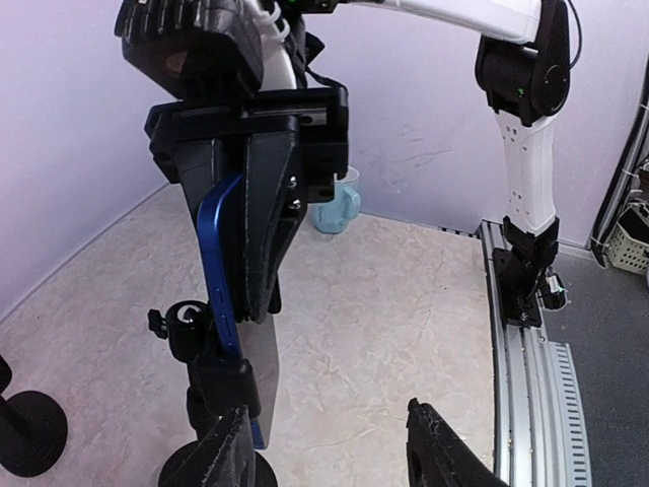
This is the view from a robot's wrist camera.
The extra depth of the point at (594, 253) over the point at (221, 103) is 50.6 cm.
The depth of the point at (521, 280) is 51.9 cm.
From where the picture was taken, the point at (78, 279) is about 49.7 cm away.
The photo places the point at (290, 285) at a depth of 53.5 cm.
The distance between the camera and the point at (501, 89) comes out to 32.4 cm.
